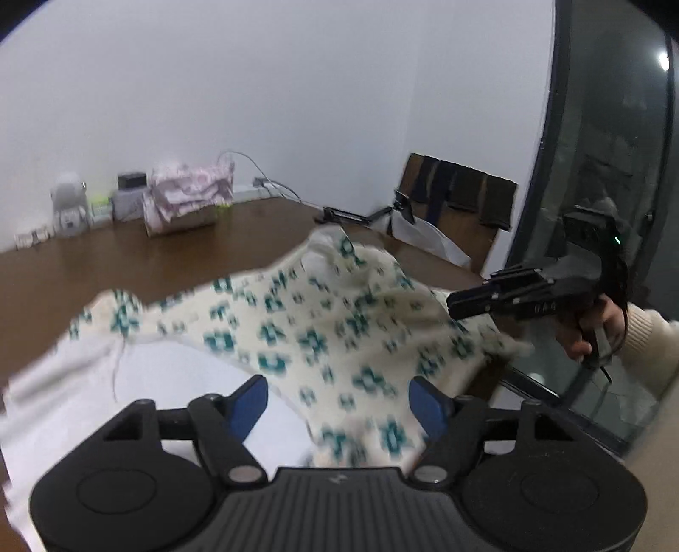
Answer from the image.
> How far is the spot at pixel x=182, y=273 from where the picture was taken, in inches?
In camera coordinates, the spot at pixel x=182, y=273 has a depth of 16.0 inches.
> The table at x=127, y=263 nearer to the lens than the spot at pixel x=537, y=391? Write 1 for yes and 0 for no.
1
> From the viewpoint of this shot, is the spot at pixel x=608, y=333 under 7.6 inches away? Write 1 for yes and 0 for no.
0
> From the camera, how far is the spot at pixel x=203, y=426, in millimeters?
Along the camera's viewing axis, the spot at pixel x=203, y=426 is 79 millimeters out.
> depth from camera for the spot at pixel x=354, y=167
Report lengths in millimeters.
The depth of the spot at pixel x=354, y=167 is 1150 millimeters.
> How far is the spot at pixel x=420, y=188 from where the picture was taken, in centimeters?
The estimated depth of the spot at pixel x=420, y=188 from the camera is 103.3 centimeters.
